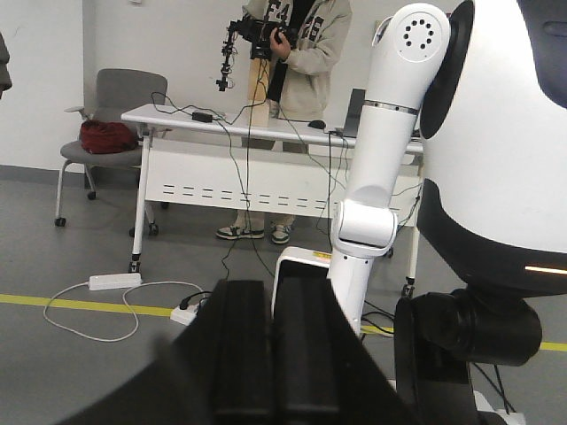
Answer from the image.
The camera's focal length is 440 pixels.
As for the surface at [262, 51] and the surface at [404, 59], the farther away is the surface at [262, 51].
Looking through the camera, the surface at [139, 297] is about 201.2 centimetres away.
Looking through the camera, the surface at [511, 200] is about 60.6 centimetres away.
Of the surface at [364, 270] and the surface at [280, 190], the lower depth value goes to the surface at [364, 270].
